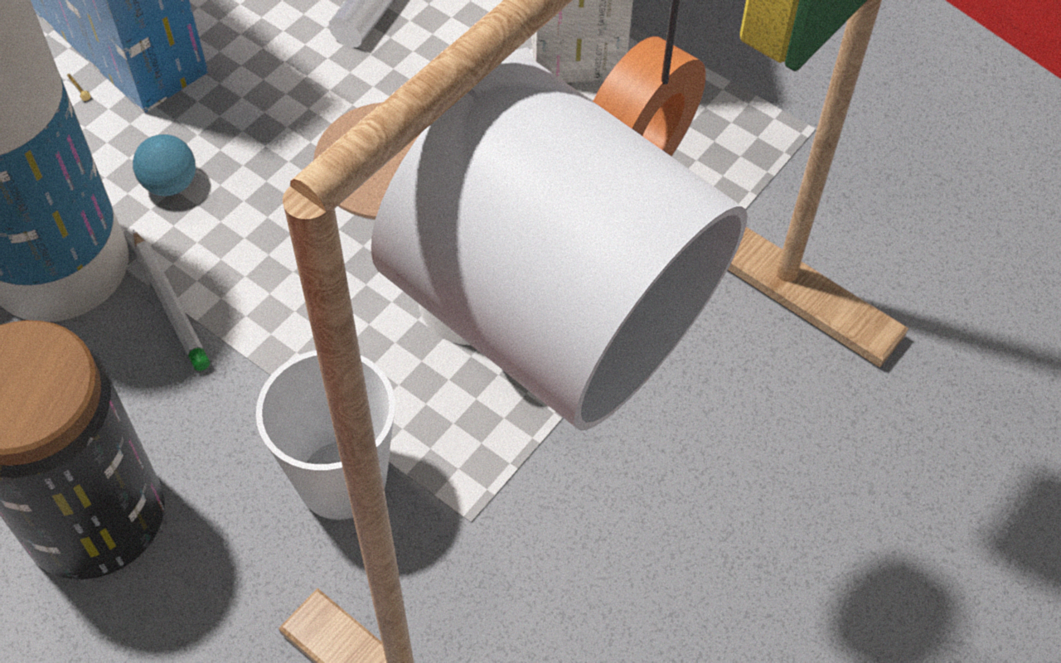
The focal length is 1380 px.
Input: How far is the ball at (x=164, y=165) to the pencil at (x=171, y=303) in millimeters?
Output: 93 mm
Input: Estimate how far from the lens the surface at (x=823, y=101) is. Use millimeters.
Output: 961 mm
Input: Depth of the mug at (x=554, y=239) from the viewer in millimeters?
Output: 378 mm
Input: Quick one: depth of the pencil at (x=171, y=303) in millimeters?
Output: 852 mm
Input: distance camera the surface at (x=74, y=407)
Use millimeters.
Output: 652 mm
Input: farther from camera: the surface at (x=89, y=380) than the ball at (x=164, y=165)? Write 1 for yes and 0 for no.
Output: 0
